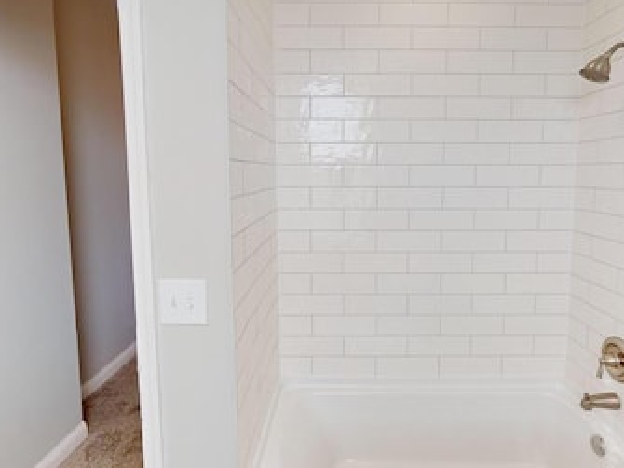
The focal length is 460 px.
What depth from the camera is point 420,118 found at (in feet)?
6.07

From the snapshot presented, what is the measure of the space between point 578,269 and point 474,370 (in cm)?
62

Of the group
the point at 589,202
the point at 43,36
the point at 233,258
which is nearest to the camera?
the point at 233,258

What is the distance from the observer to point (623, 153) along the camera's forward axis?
1.53m

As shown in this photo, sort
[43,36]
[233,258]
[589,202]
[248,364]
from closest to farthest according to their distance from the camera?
[233,258] < [248,364] < [589,202] < [43,36]

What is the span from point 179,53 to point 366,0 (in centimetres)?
99

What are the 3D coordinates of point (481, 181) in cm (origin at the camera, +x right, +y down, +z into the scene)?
(71, -22, 187)

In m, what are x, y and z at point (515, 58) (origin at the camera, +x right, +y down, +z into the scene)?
(0.83, -0.71, 1.79)

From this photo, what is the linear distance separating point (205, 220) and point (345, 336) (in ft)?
3.47

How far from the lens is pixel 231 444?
1.29 metres

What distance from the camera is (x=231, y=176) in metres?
1.18

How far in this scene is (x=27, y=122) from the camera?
2.06 meters

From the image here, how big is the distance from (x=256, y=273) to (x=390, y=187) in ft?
2.28

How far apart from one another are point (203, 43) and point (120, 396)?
8.65ft

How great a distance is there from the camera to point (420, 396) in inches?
79.4

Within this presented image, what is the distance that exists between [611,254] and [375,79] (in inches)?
43.9

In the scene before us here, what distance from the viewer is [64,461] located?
2412mm

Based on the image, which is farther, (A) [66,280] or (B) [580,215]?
(A) [66,280]

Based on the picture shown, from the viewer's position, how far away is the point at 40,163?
2.16 meters

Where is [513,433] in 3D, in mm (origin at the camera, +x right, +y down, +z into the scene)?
(884, 861, 2004)

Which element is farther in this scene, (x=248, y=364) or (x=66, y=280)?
(x=66, y=280)

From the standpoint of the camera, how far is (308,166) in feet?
6.29
